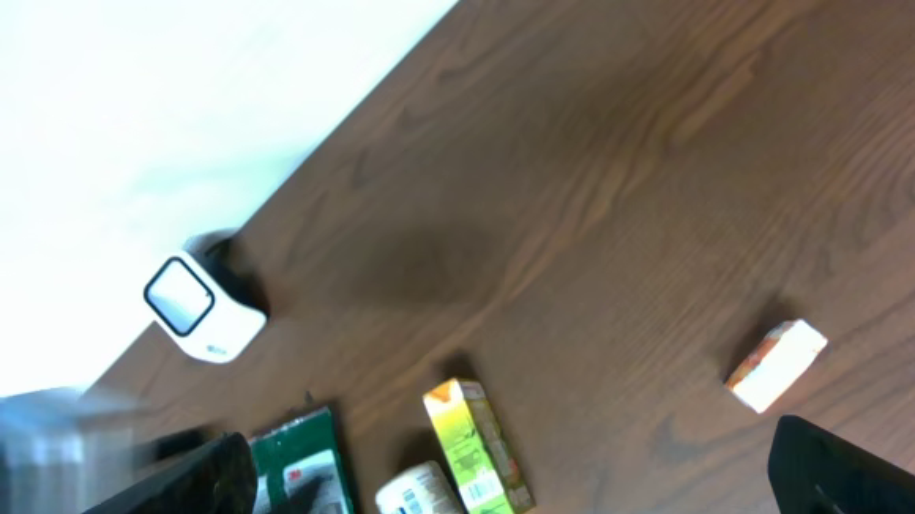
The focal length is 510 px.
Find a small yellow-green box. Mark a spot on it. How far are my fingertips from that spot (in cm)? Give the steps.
Where the fingertips would meet: pixel (499, 469), depth ≈ 9.5 cm
Small yellow-green box: pixel (481, 464), depth ≈ 44.2 cm
Forward = object depth - fingertip depth = 44.2 - 9.5 = 34.7 cm
Right of the fingertips ≈ -1.6 cm
Down from the fingertips ≈ 12.3 cm
Total distance = sqrt(forward^2 + right^2 + down^2) = sqrt(34.7^2 + (-1.6)^2 + 12.3^2) = 36.9 cm
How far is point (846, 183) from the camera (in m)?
0.432
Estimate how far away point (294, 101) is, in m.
0.614
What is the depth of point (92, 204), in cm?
56.1
